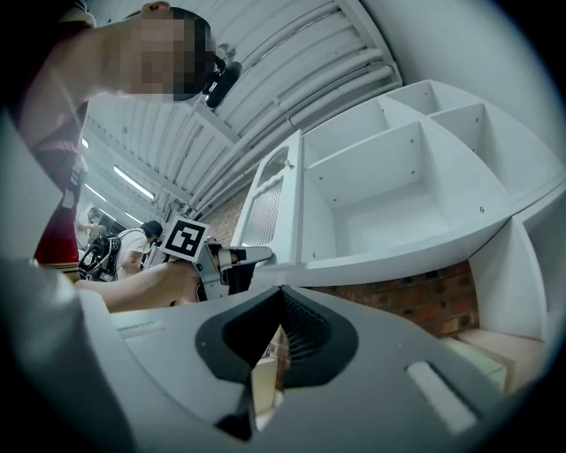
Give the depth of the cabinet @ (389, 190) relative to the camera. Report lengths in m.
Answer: around 0.437 m
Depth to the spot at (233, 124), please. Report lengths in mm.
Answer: around 1398 mm
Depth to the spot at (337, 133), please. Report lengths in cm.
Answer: around 55.9 cm
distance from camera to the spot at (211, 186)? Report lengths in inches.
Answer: around 76.5 in
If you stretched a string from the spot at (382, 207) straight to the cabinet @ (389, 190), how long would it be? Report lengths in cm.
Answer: around 8.2 cm
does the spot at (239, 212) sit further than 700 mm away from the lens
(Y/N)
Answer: Y
